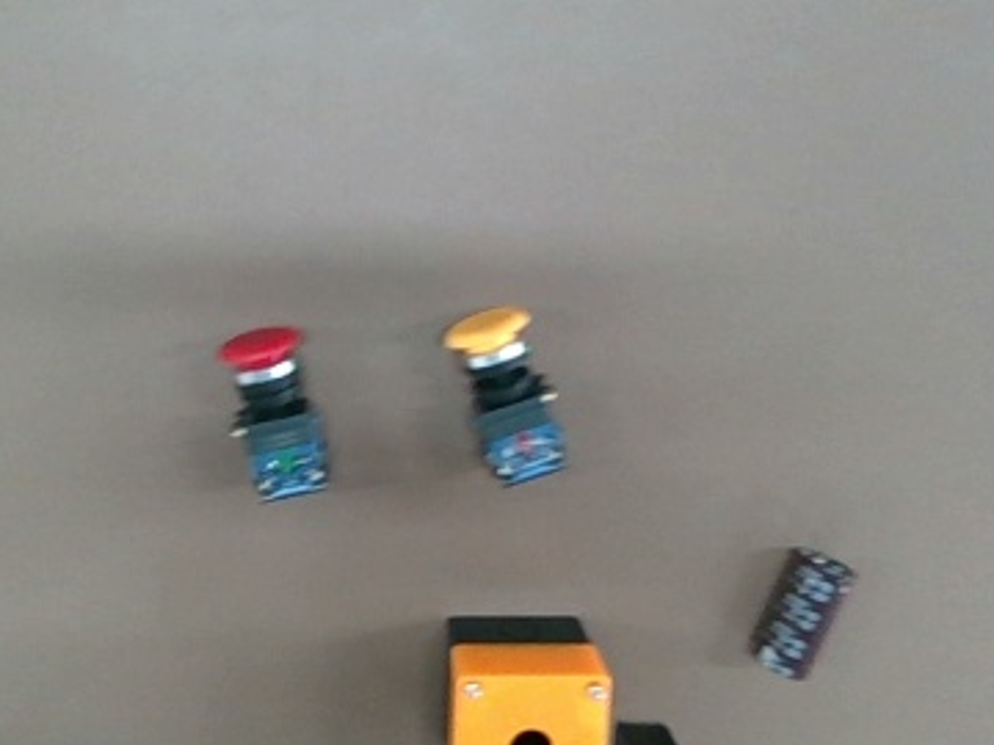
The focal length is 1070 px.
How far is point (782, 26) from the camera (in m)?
0.495
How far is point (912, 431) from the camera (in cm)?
54.2
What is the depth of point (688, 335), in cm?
52.8
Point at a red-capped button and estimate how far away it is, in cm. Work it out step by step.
Location: (258, 349)
Endpoints: (223, 361), (302, 335)
Size in pixels = sqrt((302 - 223)^2 + (361 - 335)^2) = 83 px
True size ≈ 3.9 cm
Depth = focal length * true size / size in pixels = 1070 * 3.9 / 83 = 50.3 cm
